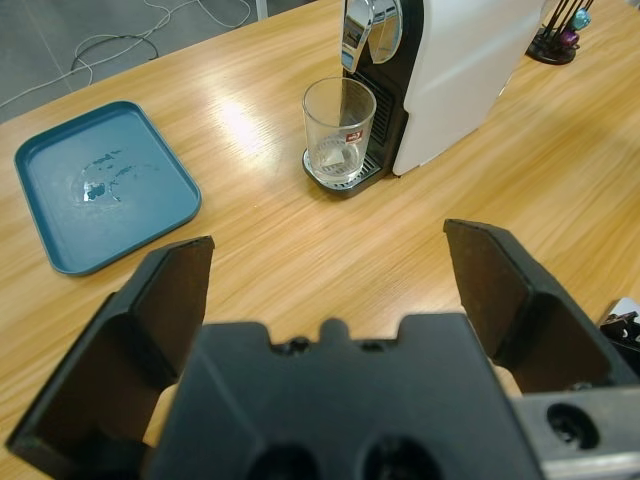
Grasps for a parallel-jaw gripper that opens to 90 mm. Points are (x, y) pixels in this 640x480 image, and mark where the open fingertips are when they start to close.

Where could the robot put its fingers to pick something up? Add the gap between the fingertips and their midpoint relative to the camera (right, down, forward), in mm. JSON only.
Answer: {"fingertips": [[158, 154], [178, 145]], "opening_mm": 28, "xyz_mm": [-209, -144, 391]}

